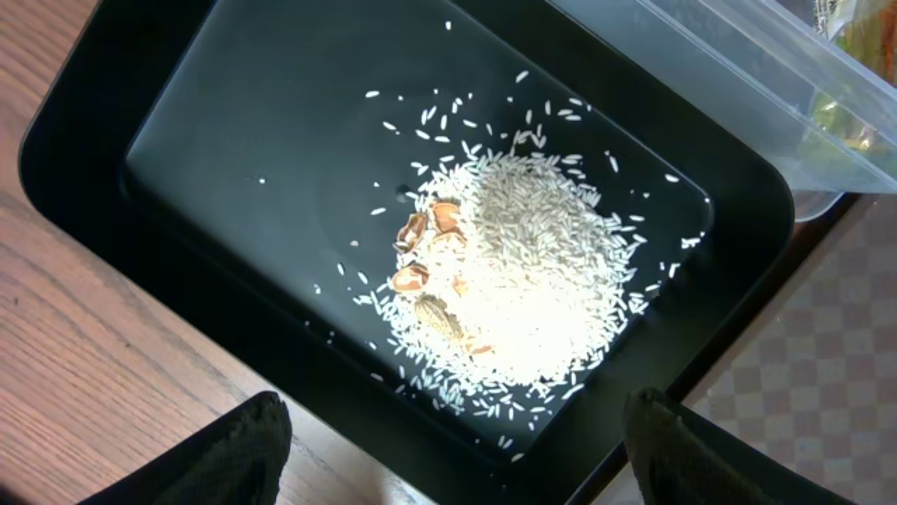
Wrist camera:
### Align with the black tray at x=157, y=195: left or right?
Left.

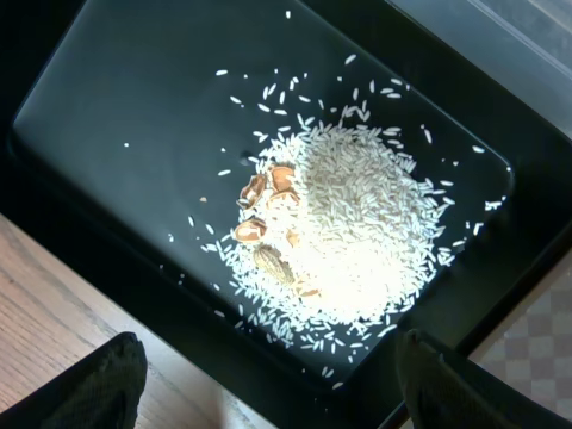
### Align with the black tray at x=32, y=129: left or right?
Left.

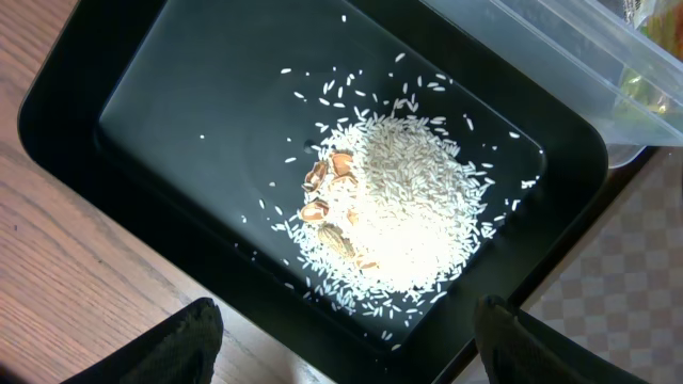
### Align with the black tray at x=112, y=124: left or right?
Left.

